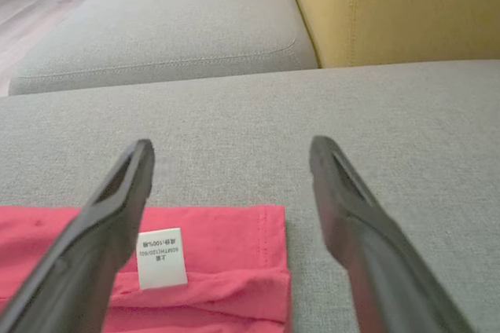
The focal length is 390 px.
Determine the physical width of the label. I need it in inches. No need to be exact.
Answer:
1
Find the distance between the label and the camera. I need it in inches. No need to be exact.
Answer:
8
